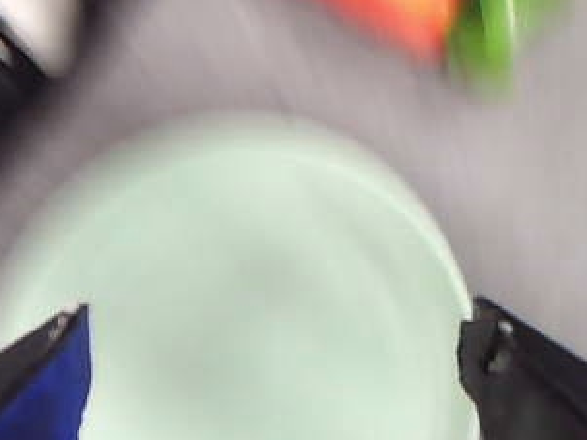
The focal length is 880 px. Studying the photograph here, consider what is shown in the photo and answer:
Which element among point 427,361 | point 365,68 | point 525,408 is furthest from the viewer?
point 365,68

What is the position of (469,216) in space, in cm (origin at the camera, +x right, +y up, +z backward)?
(7.2, 0.2, -36.1)

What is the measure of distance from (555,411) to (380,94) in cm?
29.8

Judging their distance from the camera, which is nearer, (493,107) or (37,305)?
(493,107)

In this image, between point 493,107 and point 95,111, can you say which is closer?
point 493,107

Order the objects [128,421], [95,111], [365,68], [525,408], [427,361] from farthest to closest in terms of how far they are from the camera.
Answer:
1. [95,111]
2. [365,68]
3. [128,421]
4. [427,361]
5. [525,408]

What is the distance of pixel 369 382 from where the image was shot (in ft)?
1.14

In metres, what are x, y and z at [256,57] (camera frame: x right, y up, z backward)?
(-0.017, 0.077, -0.413)

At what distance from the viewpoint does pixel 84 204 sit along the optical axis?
1.353ft

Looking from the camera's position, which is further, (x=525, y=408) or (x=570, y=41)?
(x=570, y=41)

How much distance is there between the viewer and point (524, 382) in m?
0.11

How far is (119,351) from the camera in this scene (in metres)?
0.38

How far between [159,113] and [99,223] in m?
0.06

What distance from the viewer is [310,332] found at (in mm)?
363

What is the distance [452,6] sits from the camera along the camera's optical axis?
1.179ft

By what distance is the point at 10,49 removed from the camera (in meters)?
0.40

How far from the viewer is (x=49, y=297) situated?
1.320 ft

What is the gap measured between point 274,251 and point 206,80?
9.5 centimetres

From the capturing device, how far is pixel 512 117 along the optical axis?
1.209 ft

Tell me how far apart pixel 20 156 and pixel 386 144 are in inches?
7.19

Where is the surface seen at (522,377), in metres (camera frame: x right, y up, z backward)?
(0.028, -0.019, -0.109)

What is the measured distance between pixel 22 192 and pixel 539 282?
24.3 centimetres

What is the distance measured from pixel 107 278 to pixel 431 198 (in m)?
0.15
